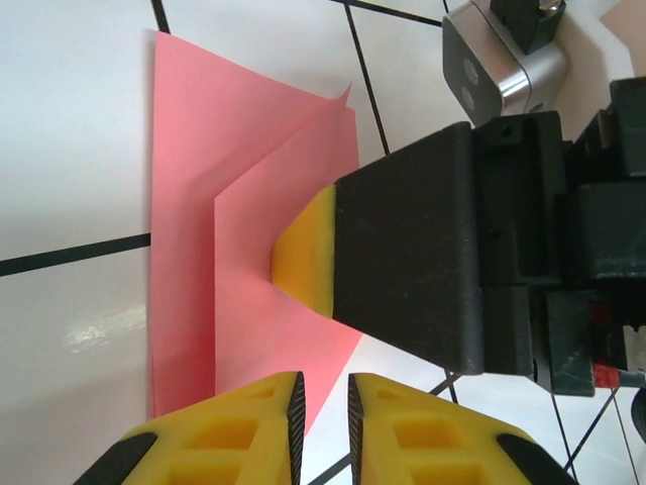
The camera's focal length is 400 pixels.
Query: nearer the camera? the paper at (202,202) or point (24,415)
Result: Point (24,415).
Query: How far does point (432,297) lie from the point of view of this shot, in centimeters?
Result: 8.7 centimeters.
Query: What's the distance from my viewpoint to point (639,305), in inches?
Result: 3.1 inches.
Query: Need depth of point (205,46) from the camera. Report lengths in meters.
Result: 0.148 meters.
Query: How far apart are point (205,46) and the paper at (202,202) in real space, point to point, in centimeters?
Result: 6.0 centimeters.
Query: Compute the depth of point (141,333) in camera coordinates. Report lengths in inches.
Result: 4.7 inches.
